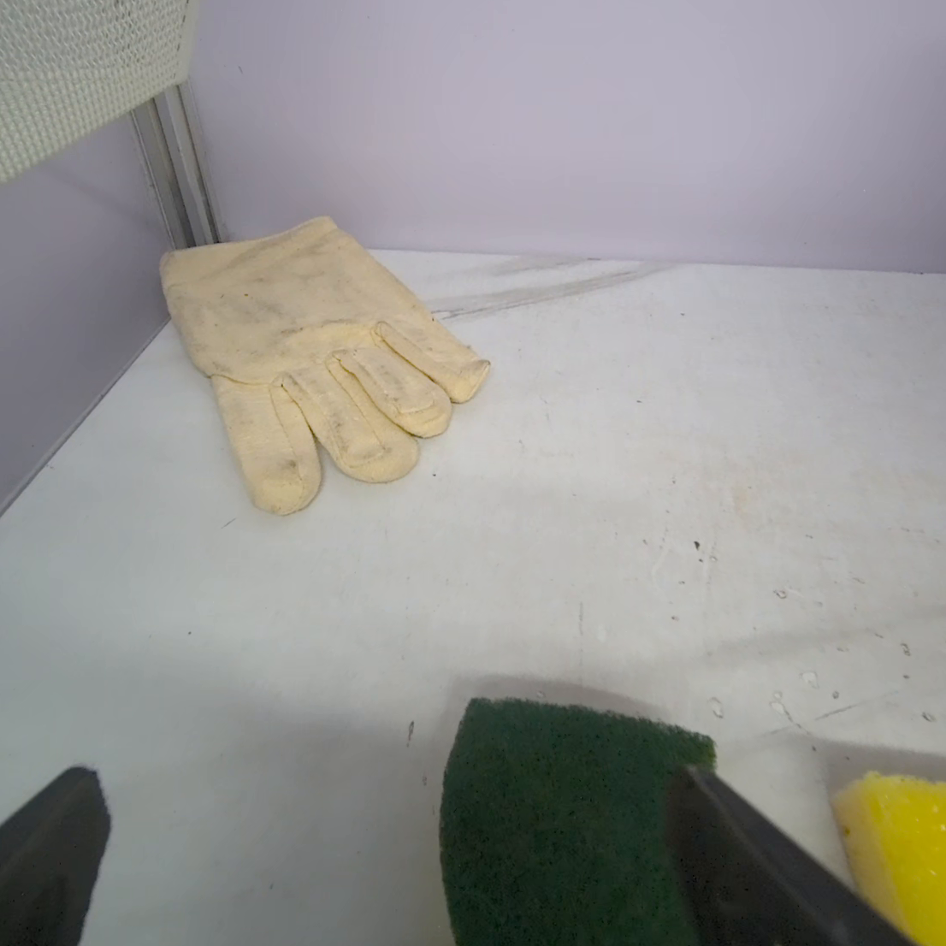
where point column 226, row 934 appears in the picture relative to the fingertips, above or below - below
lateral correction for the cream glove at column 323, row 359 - left
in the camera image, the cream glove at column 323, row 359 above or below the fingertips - above
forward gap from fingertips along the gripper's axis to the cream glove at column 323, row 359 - 0.244 m
